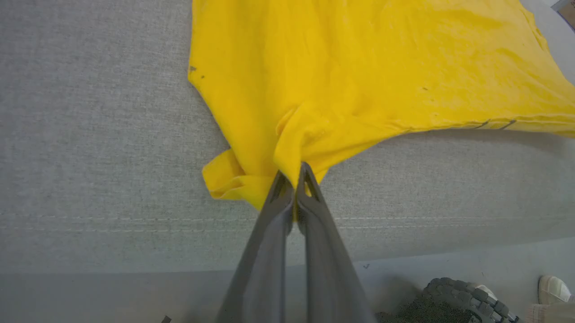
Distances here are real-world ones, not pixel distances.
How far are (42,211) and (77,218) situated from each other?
0.73 inches

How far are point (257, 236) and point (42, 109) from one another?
145 mm

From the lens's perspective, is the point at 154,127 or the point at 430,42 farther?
the point at 430,42

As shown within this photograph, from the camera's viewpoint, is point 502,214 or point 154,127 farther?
point 502,214

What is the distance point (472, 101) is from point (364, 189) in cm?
13.9

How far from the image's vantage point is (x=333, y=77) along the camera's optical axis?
0.16 metres

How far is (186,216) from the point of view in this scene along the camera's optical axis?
13.6 cm

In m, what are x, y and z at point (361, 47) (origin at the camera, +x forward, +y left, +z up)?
(0.170, -0.058, 0.083)

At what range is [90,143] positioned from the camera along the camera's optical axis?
12.0cm

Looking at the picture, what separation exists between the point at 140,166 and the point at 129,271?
66 mm

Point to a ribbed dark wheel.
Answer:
(467, 301)

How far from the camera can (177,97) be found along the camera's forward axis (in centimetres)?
13.5

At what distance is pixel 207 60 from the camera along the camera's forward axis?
0.14 metres

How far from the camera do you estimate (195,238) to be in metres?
0.14

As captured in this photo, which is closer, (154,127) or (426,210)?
(154,127)

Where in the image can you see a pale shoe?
[555, 287]

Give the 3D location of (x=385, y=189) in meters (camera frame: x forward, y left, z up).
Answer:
(0.167, -0.075, -0.028)

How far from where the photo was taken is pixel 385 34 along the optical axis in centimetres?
18.2

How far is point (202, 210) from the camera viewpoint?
138mm
